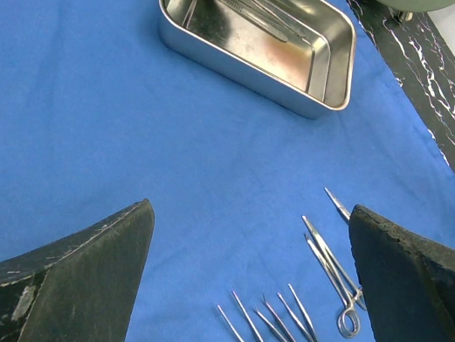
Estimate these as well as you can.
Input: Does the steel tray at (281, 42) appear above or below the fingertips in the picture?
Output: above
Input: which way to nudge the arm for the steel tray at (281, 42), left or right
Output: right
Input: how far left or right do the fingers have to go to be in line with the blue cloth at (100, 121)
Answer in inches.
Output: left by 5.5
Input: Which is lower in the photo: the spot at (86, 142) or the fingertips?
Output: the fingertips
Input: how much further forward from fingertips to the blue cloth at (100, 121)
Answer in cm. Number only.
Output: 15.2
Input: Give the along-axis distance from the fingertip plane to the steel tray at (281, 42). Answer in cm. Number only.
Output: 33.5
